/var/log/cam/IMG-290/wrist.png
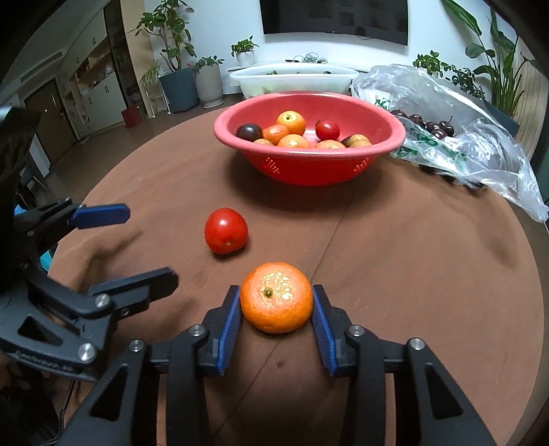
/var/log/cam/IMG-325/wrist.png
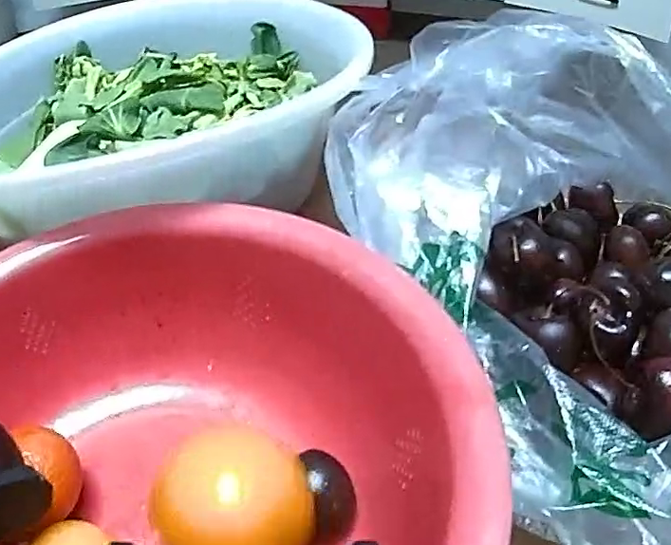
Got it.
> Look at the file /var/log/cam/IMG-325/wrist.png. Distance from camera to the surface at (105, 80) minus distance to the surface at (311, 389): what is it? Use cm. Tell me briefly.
10.9 cm farther.
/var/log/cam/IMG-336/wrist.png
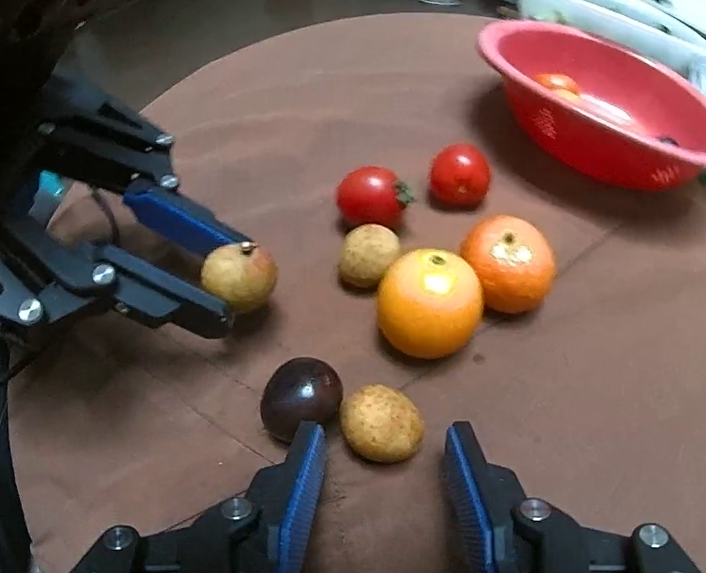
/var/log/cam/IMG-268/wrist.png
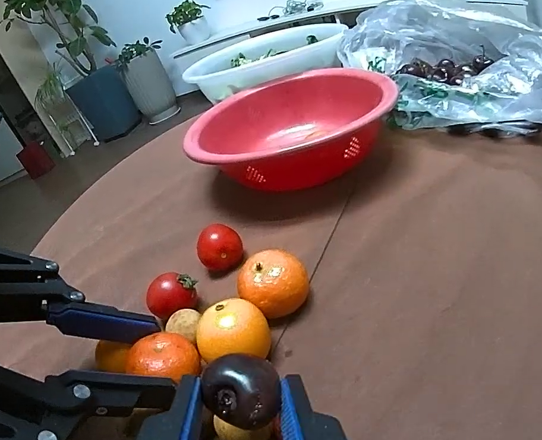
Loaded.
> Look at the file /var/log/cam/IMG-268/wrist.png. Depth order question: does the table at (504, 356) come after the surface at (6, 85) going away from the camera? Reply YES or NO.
NO
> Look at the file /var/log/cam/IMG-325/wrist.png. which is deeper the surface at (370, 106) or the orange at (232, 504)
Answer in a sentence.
The surface at (370, 106) is further.
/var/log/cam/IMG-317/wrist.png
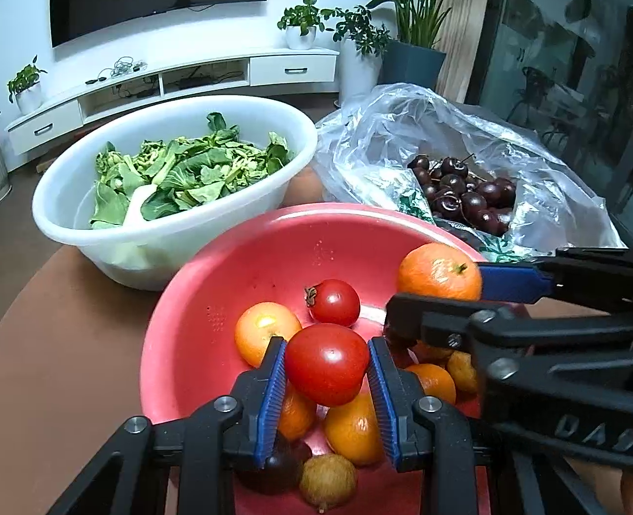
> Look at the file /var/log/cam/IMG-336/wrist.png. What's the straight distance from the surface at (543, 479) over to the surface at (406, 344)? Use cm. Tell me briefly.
About 7.0 cm apart.
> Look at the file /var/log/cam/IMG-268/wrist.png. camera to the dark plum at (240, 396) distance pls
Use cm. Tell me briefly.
10.1 cm.
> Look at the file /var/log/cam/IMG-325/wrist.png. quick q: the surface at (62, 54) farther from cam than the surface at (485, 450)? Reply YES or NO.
YES
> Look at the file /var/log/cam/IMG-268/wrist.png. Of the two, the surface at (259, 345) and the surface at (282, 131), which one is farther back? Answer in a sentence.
I think the surface at (282, 131).
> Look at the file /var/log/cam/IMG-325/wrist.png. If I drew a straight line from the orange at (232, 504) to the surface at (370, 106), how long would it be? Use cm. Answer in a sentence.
I'd say 14.5 cm.
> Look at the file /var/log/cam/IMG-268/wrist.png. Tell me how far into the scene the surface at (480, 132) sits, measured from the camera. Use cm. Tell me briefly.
Roughly 27.7 cm.
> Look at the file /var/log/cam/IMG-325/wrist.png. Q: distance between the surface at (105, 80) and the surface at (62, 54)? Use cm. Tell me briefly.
Somewhere around 5.2 cm.
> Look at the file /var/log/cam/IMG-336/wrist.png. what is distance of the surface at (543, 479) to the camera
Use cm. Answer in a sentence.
The surface at (543, 479) sits about 12.2 cm away.
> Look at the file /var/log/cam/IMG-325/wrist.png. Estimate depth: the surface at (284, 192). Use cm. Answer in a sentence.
Its depth is about 22.2 cm.
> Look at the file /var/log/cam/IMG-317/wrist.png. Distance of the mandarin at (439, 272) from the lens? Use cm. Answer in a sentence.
It's about 12.5 cm away.
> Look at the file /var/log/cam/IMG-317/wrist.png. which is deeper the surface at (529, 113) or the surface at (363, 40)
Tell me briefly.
Looks like the surface at (529, 113).
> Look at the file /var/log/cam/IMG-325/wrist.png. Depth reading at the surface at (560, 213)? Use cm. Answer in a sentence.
It's roughly 24.9 cm from the lens.
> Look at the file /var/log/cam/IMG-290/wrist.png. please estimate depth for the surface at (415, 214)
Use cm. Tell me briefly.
15.4 cm or so.
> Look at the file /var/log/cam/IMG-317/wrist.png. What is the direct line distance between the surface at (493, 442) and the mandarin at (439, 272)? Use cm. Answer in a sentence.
I get 7.7 cm.
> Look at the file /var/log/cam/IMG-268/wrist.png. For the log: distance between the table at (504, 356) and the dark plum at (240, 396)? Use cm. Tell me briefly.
approx 13.1 cm
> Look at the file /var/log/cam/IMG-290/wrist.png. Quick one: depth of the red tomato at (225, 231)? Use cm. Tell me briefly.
13.5 cm.
